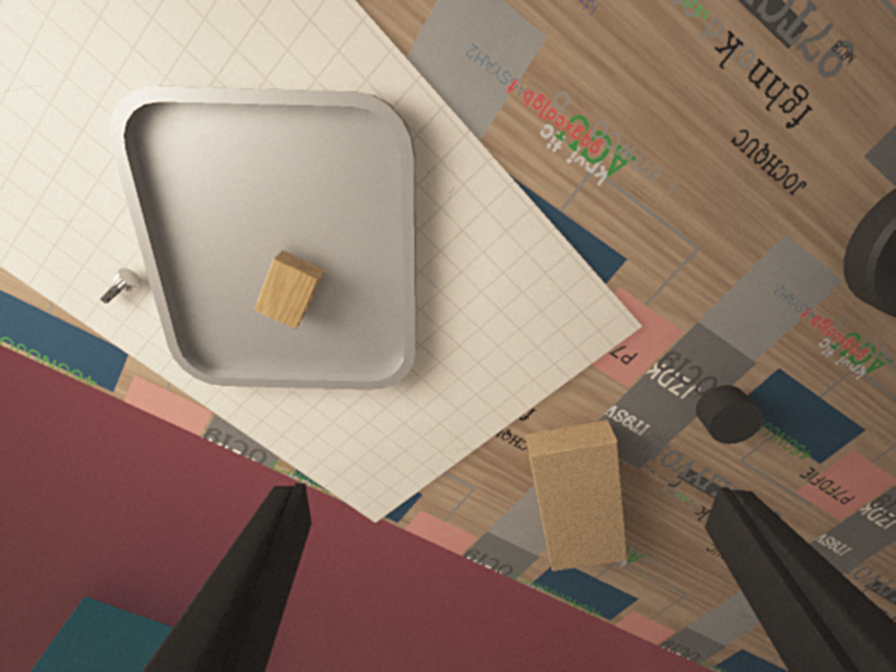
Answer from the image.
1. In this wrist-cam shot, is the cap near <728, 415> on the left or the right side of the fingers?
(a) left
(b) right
b
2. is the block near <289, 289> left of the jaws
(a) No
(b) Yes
b
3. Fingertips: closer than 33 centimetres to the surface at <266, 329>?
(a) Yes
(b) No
a
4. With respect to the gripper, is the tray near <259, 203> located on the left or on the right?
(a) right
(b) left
b
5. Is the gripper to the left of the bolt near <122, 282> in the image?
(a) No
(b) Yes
a
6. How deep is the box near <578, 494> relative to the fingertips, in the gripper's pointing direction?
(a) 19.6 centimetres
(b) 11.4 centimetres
a
